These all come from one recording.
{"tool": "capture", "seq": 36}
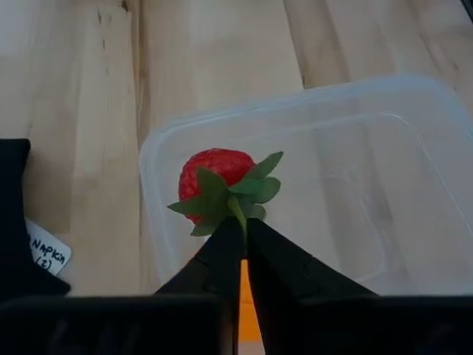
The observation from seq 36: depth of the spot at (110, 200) around 21.7 centimetres
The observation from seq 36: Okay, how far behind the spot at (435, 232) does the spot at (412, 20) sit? around 9.2 centimetres
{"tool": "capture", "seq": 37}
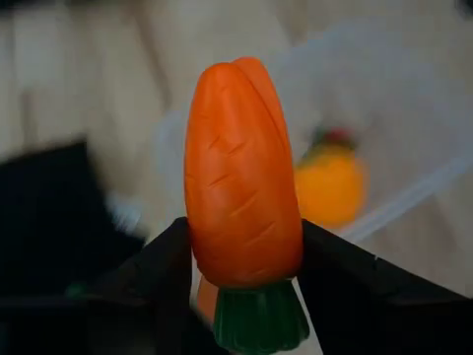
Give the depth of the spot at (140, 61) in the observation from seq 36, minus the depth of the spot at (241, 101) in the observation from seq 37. 17.8 centimetres
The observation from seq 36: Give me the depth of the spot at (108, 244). around 20.5 centimetres
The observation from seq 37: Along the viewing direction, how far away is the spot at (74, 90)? around 30.6 centimetres
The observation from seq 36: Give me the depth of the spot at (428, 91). around 30.1 centimetres
